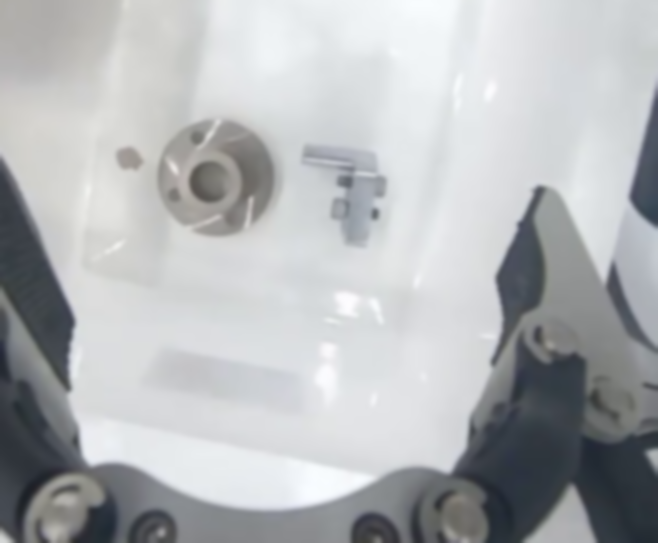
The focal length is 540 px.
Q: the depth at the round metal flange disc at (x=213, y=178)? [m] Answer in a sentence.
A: The round metal flange disc at (x=213, y=178) appears at a camera distance of 0.240 m.
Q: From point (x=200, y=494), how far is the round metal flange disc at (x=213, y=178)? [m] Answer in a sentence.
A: The round metal flange disc at (x=213, y=178) lies at a distance from point (x=200, y=494) of about 0.171 m.
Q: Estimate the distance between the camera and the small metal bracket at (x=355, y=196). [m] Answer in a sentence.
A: Measured from the camera, the small metal bracket at (x=355, y=196) is 0.254 m away.
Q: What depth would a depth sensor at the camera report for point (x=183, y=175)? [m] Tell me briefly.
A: The range from the camera to point (x=183, y=175) is 0.233 m.
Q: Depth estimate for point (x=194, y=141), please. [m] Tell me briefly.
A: The picture puts point (x=194, y=141) at a depth of 0.232 m.
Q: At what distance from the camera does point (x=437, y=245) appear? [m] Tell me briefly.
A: Point (x=437, y=245) is at a depth of 0.271 m.
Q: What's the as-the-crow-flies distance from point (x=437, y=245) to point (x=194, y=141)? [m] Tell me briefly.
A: The distance from point (x=437, y=245) to point (x=194, y=141) is 0.126 m.
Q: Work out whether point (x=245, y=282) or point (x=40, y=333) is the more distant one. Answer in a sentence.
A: Between point (x=40, y=333) and point (x=245, y=282), the one that lies farther from the camera is point (x=245, y=282).
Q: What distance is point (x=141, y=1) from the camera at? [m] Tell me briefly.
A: The picture puts point (x=141, y=1) at a depth of 0.225 m.
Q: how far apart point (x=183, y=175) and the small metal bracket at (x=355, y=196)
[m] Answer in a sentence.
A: Between point (x=183, y=175) and the small metal bracket at (x=355, y=196), the distance is 0.081 m.
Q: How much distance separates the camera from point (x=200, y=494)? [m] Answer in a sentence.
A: The estimated depth of point (x=200, y=494) from the camera is 0.300 m.
